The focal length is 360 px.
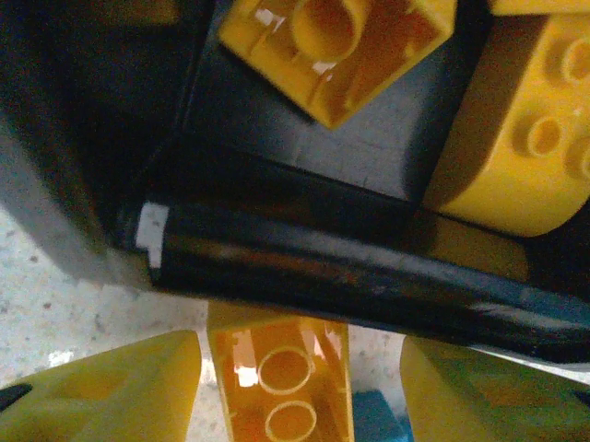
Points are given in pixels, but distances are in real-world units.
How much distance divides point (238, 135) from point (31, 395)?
0.06 metres

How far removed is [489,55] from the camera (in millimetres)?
83

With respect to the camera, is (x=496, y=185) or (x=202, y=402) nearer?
(x=496, y=185)

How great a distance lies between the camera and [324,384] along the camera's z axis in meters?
0.09

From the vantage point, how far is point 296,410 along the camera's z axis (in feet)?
0.30

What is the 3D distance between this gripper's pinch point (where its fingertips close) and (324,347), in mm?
8

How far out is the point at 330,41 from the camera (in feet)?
0.20

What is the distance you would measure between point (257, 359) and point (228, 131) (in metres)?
0.05

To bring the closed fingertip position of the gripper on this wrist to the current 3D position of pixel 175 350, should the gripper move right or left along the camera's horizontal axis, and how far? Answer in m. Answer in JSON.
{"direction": "left", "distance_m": 0.027}

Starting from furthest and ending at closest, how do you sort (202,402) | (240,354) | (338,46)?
1. (202,402)
2. (240,354)
3. (338,46)

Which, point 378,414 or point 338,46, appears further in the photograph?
point 378,414

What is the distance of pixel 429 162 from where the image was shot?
0.09m

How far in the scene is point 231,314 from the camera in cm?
8.4

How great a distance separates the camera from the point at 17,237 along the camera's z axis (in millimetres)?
85

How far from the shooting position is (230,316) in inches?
3.27

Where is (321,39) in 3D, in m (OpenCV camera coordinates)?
(0.005, -0.031, 0.061)

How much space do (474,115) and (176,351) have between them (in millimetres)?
86

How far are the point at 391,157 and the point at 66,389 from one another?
0.09 metres

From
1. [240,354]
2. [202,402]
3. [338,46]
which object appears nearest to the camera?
[338,46]

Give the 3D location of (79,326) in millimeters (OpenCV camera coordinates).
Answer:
(-57, 28, 94)

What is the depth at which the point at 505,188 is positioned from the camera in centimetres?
7.8

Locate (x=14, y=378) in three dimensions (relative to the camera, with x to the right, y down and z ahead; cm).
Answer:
(-7.5, 4.2, 9.5)

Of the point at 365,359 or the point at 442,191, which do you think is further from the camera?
the point at 365,359

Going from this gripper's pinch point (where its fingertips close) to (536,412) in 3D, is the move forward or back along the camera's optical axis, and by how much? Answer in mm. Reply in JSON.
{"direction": "back", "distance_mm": 37}

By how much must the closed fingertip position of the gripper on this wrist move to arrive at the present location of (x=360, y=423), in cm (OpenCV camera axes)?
(1.9, 2.9, 1.7)

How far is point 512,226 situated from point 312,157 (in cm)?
5.0

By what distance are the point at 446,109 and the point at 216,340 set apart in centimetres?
7.9
